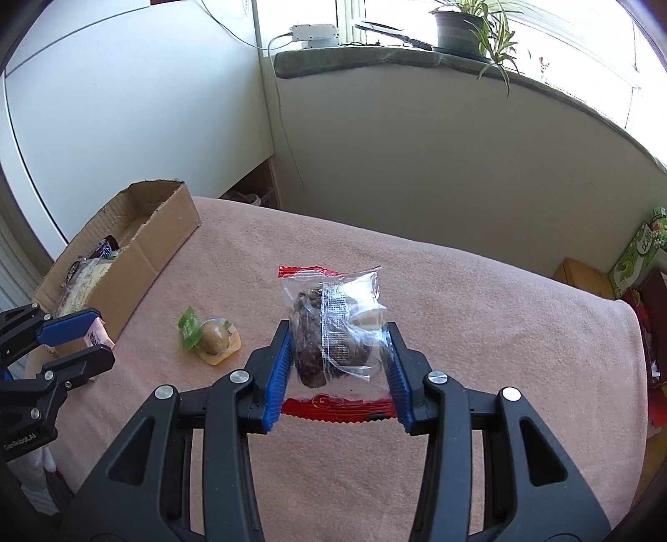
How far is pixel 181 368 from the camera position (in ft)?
0.58

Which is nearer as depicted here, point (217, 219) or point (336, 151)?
point (217, 219)

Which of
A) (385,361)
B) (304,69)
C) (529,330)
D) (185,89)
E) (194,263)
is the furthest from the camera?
(304,69)

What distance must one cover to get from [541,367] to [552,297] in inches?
3.26

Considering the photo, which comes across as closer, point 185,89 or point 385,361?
point 385,361

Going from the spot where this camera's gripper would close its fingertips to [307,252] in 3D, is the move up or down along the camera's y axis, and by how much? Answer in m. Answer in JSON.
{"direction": "up", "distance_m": 0.047}

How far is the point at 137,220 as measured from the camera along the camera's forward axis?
0.33m

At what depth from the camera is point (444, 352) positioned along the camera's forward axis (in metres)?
0.18

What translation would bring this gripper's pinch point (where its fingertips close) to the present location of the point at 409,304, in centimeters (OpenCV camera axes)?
(6.2, -0.1, 8.0)

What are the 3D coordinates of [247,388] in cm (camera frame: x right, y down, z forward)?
(-2.8, 4.1, 7.3)

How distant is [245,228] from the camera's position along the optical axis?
28.9 centimetres

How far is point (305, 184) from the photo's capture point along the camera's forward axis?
764 millimetres

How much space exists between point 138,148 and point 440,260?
1.742 feet

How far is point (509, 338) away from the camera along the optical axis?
172mm

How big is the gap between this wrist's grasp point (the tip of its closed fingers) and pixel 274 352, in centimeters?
4.4

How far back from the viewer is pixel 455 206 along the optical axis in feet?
2.00

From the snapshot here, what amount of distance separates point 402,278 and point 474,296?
7.0 cm

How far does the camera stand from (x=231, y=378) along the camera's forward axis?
7.5cm

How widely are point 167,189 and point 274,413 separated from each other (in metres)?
0.34

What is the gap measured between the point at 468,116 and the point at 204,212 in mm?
554

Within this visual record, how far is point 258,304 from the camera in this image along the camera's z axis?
21.9 cm

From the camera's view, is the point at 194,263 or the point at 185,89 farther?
the point at 185,89

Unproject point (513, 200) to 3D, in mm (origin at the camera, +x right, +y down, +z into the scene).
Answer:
(454, -157, 521)

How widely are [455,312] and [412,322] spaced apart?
39 mm

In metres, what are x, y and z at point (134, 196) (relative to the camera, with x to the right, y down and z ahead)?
(-0.329, -0.110, 0.317)

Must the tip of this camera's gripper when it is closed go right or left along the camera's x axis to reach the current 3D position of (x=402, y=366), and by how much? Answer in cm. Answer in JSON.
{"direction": "right", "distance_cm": 2.3}

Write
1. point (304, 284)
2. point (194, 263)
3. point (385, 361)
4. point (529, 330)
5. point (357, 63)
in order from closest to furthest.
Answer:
point (385, 361) < point (304, 284) < point (529, 330) < point (194, 263) < point (357, 63)
